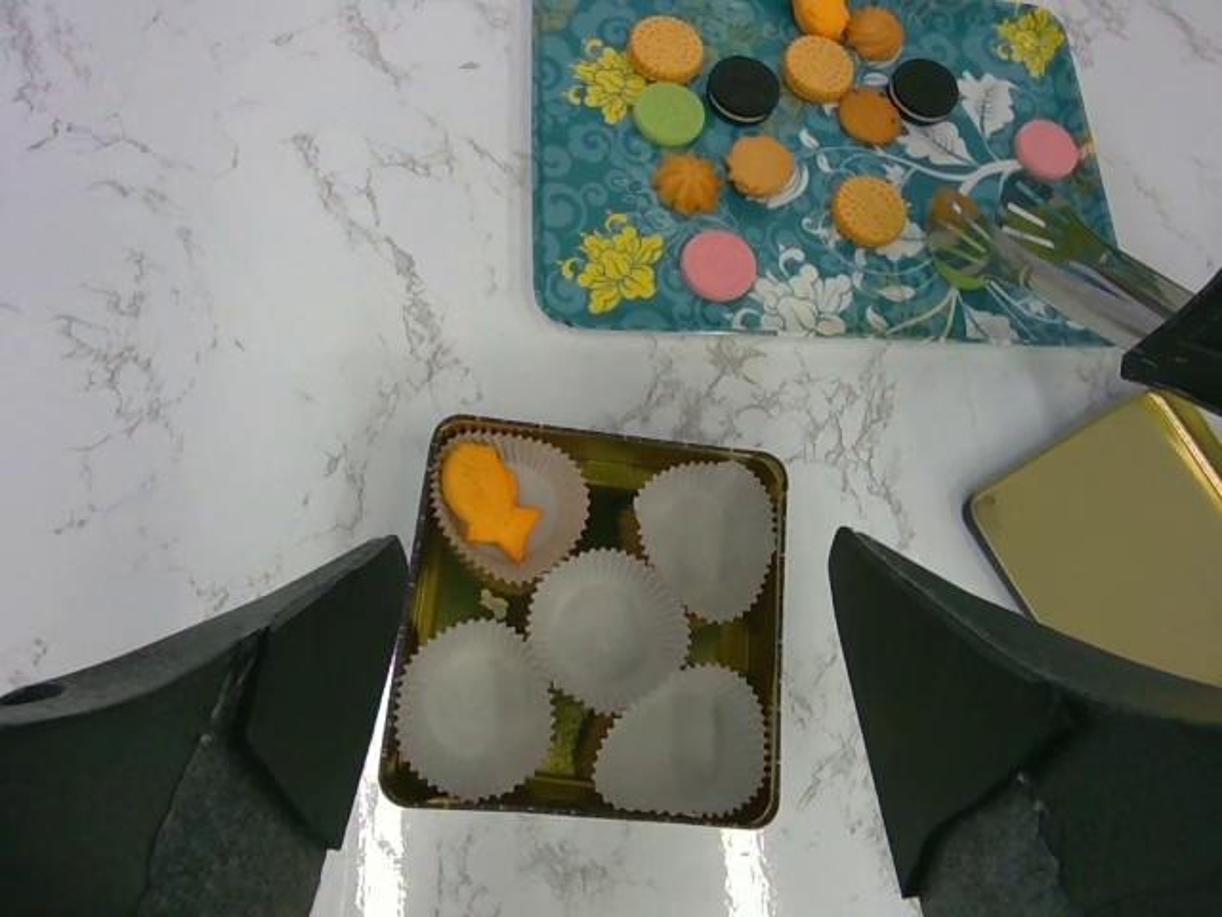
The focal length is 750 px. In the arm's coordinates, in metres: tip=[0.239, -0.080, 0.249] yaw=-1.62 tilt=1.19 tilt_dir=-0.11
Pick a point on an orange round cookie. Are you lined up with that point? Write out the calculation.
Orange round cookie: at (663, 46)
Spot straight below the gripper: (552, 636)
Offset right in the image ≈ 0.062 m
Offset up in the image ≈ 0.362 m
Image right, in the arm's axes = (cos(yaw), sin(yaw)) = (cos(-1.62), sin(-1.62)) = (-0.049, -0.999)
Image up, in the arm's axes = (-sin(yaw), cos(yaw)) = (0.999, -0.049)
Move = offset right × image right + offset up × image up = 0.062 × (-0.049, -0.999) + 0.362 × (0.999, -0.049) = (0.359, -0.080) m
New position = tip + move = (0.239, -0.080) + (0.359, -0.080) = (0.598, -0.160) m
Distance to move = √(0.359² + (-0.080)²) = 0.368 m
Lined up (within 0.02 m)? 0.368 ≥ 0.02, so no
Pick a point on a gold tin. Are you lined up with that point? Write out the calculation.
Gold tin: at (617, 463)
Spot straight below the gripper: (552, 636)
Offset right in the image ≈ 0.031 m
Offset up in the image ≈ 0.085 m
Image right, in the arm's axes = (cos(yaw), sin(yaw)) = (cos(-1.62), sin(-1.62)) = (-0.049, -0.999)
Image up, in the arm's axes = (-sin(yaw), cos(yaw)) = (0.999, -0.049)
Move = offset right × image right + offset up × image up = 0.031 × (-0.049, -0.999) + 0.085 × (0.999, -0.049) = (0.083, -0.035) m
New position = tip + move = (0.239, -0.080) + (0.083, -0.035) = (0.322, -0.115) m
Distance to move = √(0.083² + (-0.035)²) = 0.090 m
Lined up (within 0.02 m)? 0.090 ≥ 0.02, so no
